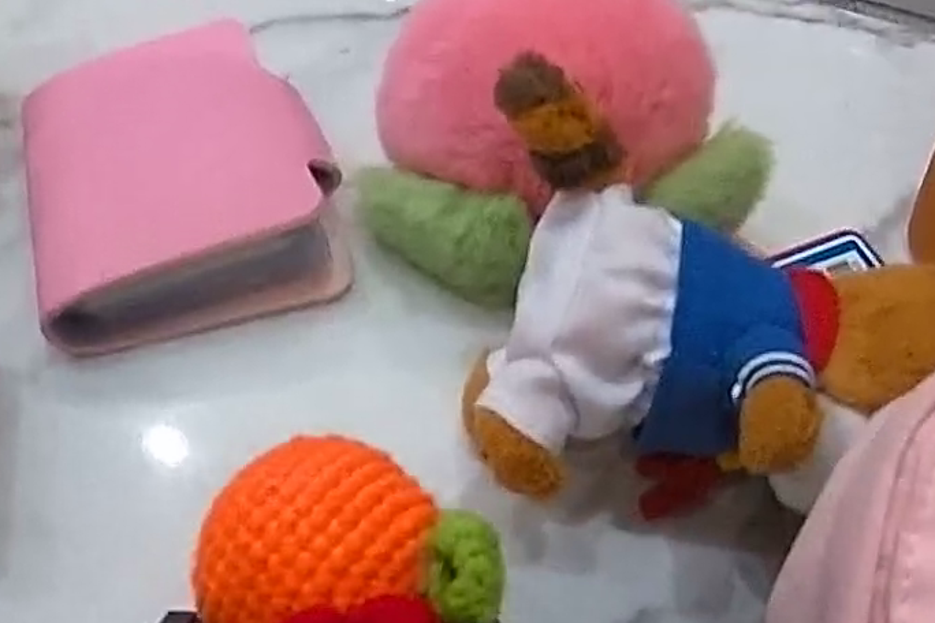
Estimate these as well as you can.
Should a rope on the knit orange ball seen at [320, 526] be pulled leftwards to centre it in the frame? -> no
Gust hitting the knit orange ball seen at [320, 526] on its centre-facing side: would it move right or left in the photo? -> left
